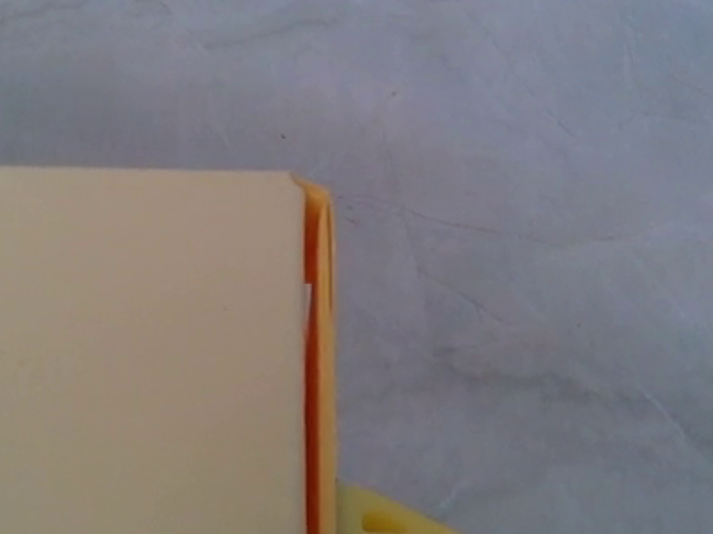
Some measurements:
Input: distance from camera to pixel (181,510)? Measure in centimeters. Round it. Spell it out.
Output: six centimetres
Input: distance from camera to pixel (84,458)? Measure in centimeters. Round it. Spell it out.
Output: six centimetres
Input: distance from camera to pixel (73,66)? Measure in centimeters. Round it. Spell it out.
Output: nineteen centimetres
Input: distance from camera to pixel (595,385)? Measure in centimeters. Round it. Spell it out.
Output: eighteen centimetres
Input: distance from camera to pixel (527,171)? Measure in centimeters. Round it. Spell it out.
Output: twenty centimetres
